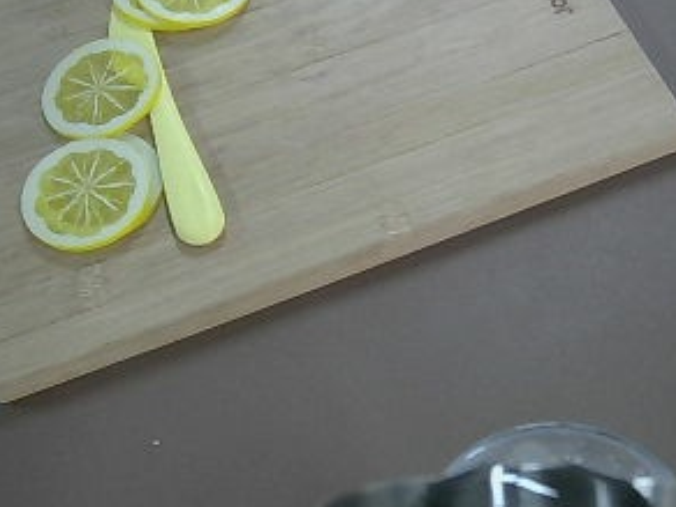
**Question:** does the surface at column 49, row 283 sit closer to the lens than the surface at column 8, row 15 does
True or false?
**Answer:** true

**Question:** Compute the depth of the surface at column 510, row 15 in camera coordinates. Round it.
**Answer:** 53cm

**Question:** Give an estimate of the distance between the surface at column 510, row 15 and the surface at column 49, row 283. Round it.
**Answer:** 25cm

**Question:** Find the depth of the surface at column 355, row 274. Round it.
**Answer:** 48cm

**Question:** Can you estimate how far the surface at column 251, row 316 is from the surface at column 320, row 214? Round it.
**Answer:** 5cm

**Question:** For this image, determine the depth of the surface at column 582, row 376. Round it.
**Answer:** 44cm

